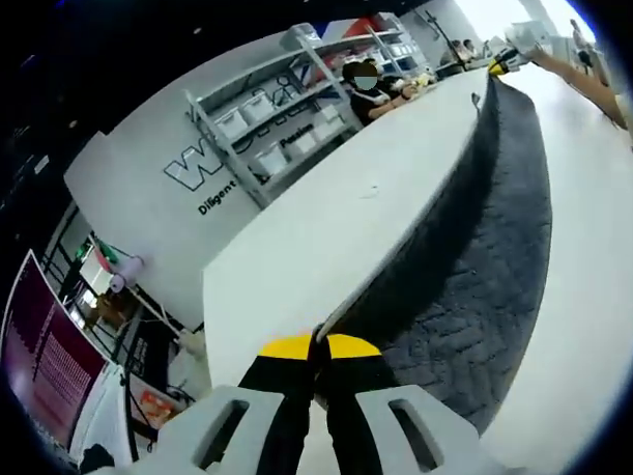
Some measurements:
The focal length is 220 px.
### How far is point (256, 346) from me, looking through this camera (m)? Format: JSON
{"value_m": 0.29}

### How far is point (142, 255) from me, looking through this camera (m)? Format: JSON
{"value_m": 1.79}

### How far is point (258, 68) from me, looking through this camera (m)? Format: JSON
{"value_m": 1.72}

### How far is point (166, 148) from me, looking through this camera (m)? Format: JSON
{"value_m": 1.88}

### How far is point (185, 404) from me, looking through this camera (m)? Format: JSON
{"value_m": 1.12}

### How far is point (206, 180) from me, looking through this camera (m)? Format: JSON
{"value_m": 2.19}

